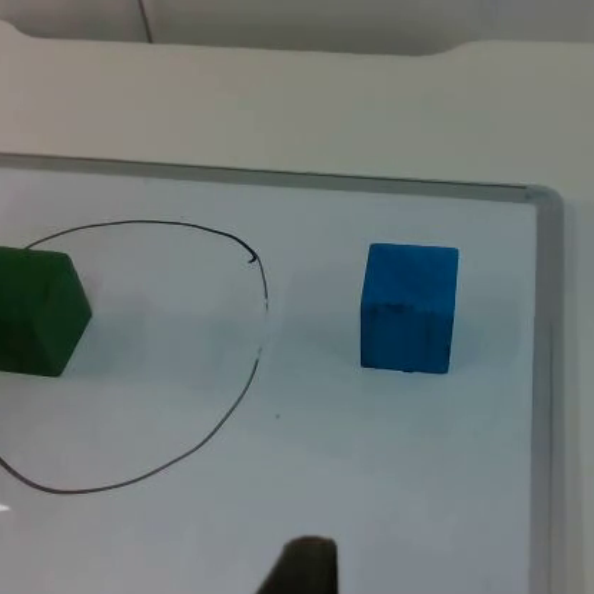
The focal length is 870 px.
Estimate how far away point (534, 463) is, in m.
0.441
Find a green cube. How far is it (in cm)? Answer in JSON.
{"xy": [17, 311], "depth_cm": 45.0}
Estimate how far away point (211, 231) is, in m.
0.563
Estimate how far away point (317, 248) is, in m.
0.550
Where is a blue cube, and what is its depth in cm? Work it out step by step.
Location: (408, 308)
Opposite edges: (403, 371), (412, 245)
Span in the image = sqrt((412 - 403)^2 + (371 - 245)^2) = 126 px
True span: about 6.9 cm
Depth = focal length * true span / span in the image = 870 * 6.9 / 126 = 47.6 cm
